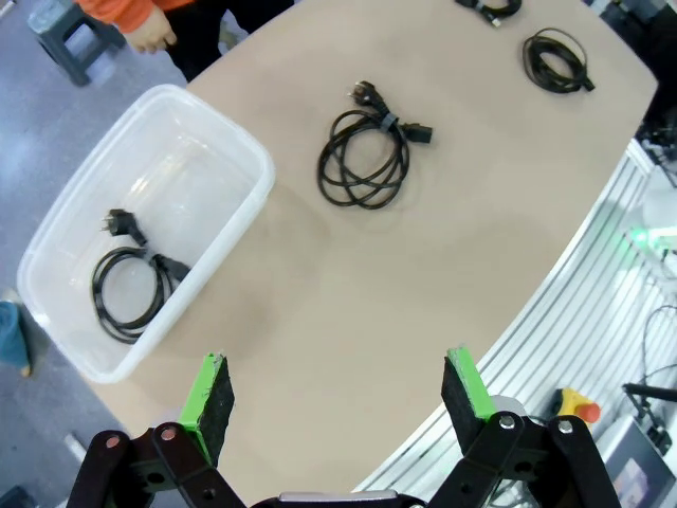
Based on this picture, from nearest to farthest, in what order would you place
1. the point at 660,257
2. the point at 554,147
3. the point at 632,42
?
the point at 554,147, the point at 660,257, the point at 632,42

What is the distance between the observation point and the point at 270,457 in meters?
0.470

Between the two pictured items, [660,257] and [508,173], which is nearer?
[508,173]

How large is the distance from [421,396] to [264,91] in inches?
19.44

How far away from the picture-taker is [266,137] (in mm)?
524

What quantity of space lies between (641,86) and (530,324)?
0.582 metres

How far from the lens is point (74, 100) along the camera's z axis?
1.484 meters

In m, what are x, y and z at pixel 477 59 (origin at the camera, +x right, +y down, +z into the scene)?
(0.236, -0.339, 0.554)

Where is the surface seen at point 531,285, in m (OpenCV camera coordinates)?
(0.285, 0.035, 0.513)

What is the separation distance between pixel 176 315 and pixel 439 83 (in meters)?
0.511

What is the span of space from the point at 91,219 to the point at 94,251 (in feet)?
0.173

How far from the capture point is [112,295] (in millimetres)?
472

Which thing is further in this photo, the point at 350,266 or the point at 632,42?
the point at 632,42

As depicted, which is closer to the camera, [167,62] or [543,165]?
[543,165]

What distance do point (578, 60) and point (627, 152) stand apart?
320mm

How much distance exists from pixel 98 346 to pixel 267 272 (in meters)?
0.251

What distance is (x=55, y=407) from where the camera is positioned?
4.248ft

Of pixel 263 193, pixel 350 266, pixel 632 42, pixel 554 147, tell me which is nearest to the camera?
pixel 263 193

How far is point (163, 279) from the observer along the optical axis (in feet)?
1.518

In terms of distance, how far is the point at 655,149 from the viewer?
145.8 centimetres

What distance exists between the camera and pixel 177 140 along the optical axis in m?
0.498

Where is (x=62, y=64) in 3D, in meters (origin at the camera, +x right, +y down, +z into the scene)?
(-1.275, -0.917, 1.280)

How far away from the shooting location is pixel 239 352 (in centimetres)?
48.6
